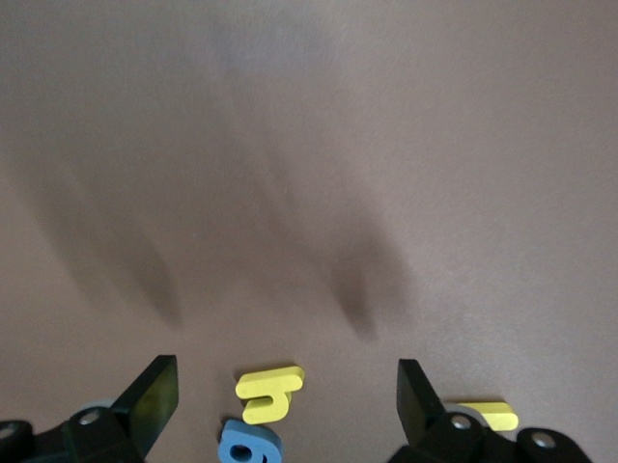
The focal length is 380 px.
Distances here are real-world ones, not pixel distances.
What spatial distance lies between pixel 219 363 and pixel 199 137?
0.11m

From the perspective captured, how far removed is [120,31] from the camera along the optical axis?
0.536 ft

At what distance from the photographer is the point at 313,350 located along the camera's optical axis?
7.24 inches

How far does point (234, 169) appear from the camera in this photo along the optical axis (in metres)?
0.17

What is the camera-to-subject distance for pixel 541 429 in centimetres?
9.9

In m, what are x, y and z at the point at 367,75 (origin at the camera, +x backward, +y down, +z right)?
(-0.160, -0.068, 0.024)

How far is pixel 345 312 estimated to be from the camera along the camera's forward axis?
179mm

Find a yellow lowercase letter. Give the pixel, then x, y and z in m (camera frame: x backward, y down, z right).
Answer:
(269, 394), at (-0.181, 0.077, -0.020)

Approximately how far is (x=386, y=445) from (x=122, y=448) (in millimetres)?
146

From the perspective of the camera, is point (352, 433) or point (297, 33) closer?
point (297, 33)

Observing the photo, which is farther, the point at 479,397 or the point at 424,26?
the point at 479,397

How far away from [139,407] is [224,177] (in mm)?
99

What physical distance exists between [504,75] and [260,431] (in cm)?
20.2

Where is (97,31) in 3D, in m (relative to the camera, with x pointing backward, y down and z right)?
(-0.164, -0.090, -0.095)

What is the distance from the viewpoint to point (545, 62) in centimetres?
15.4

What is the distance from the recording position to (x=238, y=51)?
161mm

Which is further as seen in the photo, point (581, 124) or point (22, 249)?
point (22, 249)

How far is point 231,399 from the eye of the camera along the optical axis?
192mm
